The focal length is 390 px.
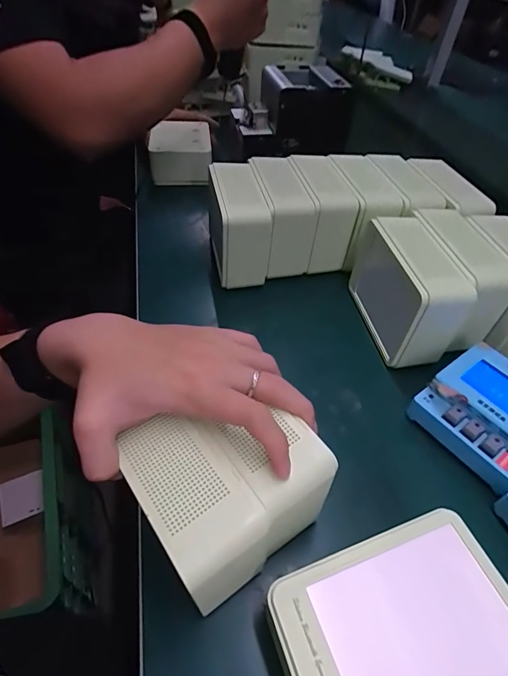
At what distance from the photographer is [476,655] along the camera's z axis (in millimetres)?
231

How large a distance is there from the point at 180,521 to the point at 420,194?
0.448 m

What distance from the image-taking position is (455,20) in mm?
1127

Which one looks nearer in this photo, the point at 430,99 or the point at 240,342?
the point at 240,342

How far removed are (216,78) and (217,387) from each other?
0.848 m

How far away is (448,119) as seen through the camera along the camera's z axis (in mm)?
1307

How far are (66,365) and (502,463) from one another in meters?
0.340

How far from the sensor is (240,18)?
565mm

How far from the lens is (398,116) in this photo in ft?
4.273

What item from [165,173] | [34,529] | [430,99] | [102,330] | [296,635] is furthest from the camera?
[430,99]

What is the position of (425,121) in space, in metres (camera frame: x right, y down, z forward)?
(0.577, -0.731, 1.318)

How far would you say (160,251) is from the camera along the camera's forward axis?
0.651 metres

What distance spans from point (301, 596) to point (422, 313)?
248 mm

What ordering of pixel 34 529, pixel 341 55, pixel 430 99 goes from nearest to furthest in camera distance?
pixel 34 529, pixel 430 99, pixel 341 55

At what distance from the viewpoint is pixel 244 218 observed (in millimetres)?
431

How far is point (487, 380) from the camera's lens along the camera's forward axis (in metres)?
0.355

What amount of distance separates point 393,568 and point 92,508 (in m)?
0.742

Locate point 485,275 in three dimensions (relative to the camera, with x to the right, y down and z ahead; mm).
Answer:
(220, -59, 372)

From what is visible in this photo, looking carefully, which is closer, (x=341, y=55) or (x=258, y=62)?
(x=258, y=62)

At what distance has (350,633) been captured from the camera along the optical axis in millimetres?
248

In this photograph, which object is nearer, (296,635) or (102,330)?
(296,635)

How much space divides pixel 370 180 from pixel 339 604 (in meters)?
0.463

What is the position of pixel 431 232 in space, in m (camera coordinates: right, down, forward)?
(0.188, -0.112, 0.413)
